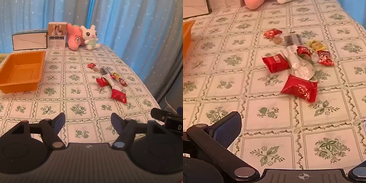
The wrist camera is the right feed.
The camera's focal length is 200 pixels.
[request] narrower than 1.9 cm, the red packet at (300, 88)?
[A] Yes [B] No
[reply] [B] No
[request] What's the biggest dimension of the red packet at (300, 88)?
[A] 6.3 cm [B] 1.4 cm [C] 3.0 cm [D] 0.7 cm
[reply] [A] 6.3 cm
